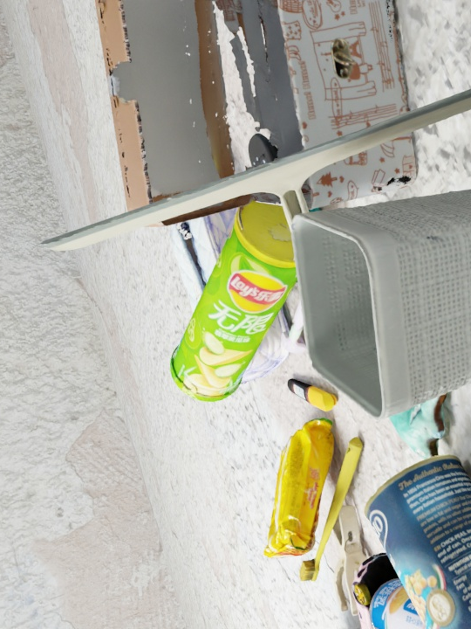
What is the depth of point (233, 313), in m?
0.671
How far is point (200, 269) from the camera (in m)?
0.824
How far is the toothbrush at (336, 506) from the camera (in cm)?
76.2
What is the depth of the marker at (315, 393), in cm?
79.5
